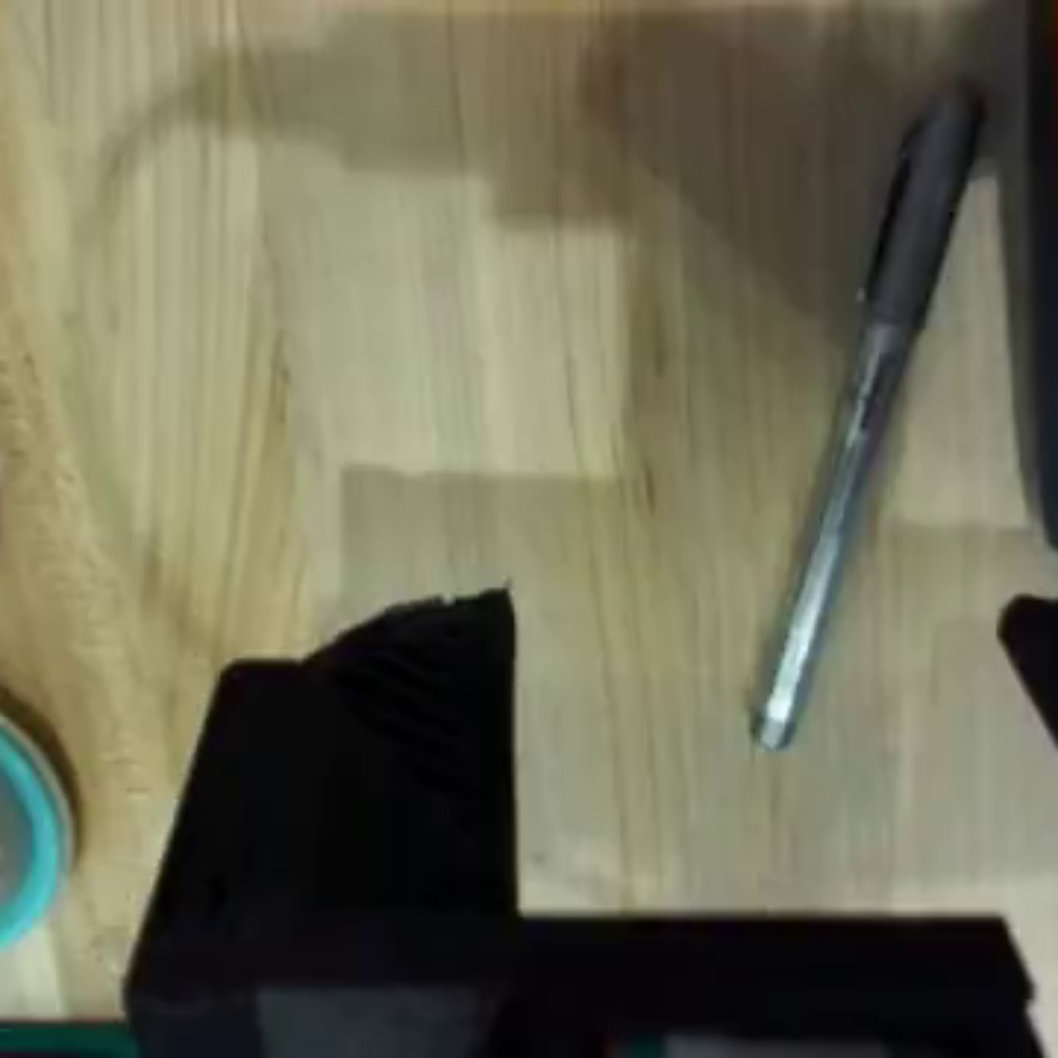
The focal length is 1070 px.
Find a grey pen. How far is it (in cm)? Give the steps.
Pixel: (862, 427)
Opposite edges: (758, 743), (959, 82)
Size in pixels = sqrt((959 - 758)**2 + (743 - 82)**2) = 691 px
True size ~ 14.3 cm
Depth = focal length * true size / size in pixels = 1070 * 14.3 / 691 = 22.1 cm
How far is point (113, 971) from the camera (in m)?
0.303
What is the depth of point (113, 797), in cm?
28.6
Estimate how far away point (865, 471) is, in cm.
22.9
